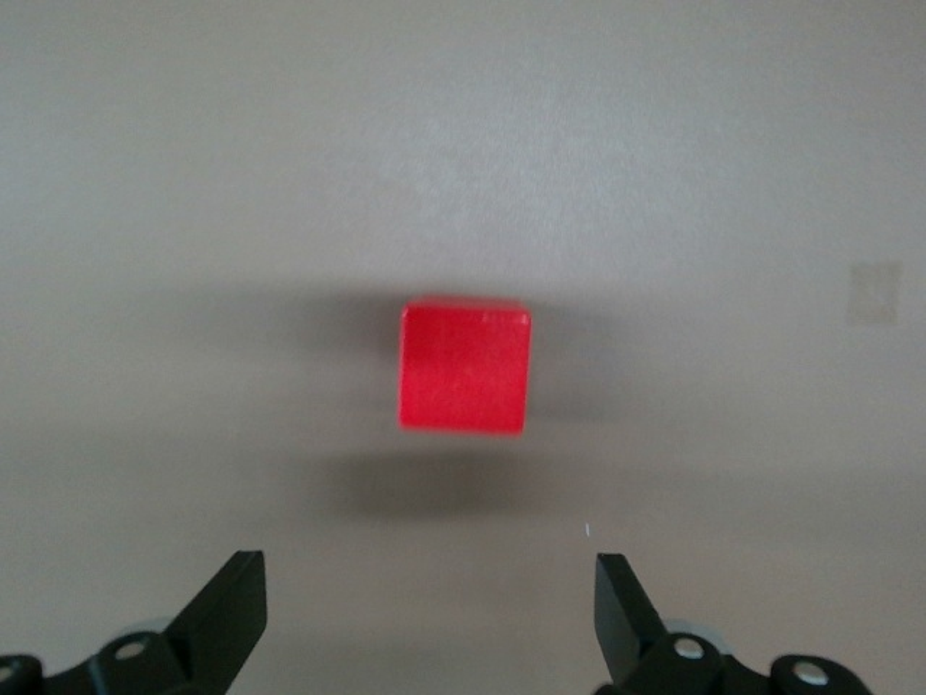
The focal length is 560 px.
[request] wrist view, how much up or down to line the jaws with the red block?
[reply] 5.9 centimeters up
[request] how far ahead of the gripper tips is the red block along its axis
[reply] 5.4 centimeters
